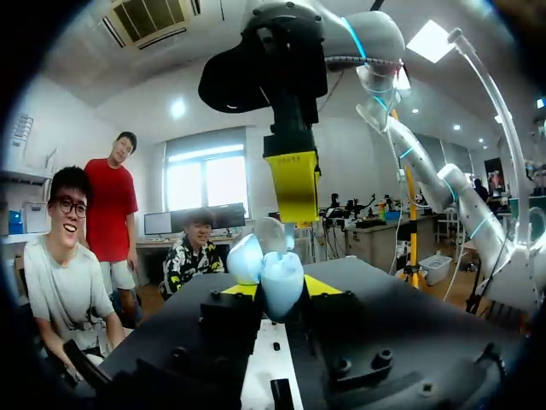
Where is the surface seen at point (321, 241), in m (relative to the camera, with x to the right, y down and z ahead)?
(0.564, 0.451, 2.454)

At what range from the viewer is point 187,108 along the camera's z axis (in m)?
1.94

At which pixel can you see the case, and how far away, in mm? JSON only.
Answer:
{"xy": [270, 276], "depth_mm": 96}

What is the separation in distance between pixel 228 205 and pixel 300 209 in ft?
7.91

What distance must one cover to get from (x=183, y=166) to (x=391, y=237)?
3.17 meters

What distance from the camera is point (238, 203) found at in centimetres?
240.8

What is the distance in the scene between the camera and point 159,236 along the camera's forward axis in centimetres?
224.0

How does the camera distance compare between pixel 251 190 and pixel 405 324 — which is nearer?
pixel 405 324

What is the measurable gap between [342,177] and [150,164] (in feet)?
11.12

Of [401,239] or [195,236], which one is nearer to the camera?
[195,236]

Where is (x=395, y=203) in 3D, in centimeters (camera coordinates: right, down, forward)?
(164.1, -7.8, 220.4)

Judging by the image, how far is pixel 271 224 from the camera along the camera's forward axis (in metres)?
1.35

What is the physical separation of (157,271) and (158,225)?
2.274 ft

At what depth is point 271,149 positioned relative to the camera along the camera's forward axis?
8.7 cm

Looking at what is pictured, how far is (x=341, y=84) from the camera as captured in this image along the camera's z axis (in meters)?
1.85

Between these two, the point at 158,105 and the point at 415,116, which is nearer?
the point at 158,105

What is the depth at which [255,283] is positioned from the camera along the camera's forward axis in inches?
3.82

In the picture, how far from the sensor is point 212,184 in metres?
2.77
